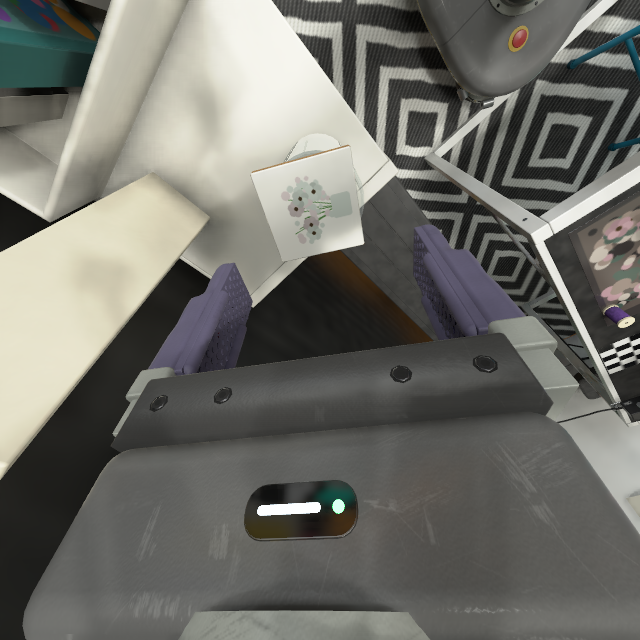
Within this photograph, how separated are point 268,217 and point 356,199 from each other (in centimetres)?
7.4

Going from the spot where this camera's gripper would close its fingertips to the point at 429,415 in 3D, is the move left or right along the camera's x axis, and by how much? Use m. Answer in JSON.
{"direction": "right", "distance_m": 0.018}

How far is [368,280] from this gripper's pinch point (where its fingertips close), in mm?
1033

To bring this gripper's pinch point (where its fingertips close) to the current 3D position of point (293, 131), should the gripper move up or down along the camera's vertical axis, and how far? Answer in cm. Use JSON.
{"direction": "up", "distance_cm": 17.1}

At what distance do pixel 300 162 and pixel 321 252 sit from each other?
0.07m

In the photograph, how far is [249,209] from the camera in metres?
0.34

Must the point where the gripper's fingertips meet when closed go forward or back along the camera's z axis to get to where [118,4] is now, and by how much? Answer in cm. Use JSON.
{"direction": "forward", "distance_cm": 2.2}

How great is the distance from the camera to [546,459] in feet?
0.14

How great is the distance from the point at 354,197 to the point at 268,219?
0.241 ft

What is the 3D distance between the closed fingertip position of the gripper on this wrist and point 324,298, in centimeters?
58.3

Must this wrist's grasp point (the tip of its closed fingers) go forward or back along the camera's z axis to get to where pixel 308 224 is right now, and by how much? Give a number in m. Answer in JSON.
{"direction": "forward", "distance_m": 0.081}

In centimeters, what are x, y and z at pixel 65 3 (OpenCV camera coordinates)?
(-20.5, -25.4, 21.8)

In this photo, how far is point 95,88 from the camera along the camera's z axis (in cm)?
20.1

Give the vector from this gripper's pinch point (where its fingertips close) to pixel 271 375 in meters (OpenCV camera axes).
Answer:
(-0.015, 0.043, -0.082)

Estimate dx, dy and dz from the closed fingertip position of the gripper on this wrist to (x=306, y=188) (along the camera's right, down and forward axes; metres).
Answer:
(-0.013, -0.074, 0.062)

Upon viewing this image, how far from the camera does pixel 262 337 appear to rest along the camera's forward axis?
464 millimetres

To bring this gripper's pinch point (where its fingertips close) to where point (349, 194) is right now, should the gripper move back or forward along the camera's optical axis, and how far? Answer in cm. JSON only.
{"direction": "forward", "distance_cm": 6.5}

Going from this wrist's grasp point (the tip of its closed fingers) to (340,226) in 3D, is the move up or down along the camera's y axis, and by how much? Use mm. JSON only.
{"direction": "up", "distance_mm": 51}

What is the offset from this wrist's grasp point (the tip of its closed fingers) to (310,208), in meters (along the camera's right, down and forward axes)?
(-0.011, -0.063, 0.072)

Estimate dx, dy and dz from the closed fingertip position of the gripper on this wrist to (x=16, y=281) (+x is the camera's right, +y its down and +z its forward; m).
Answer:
(-0.183, 0.006, 0.010)
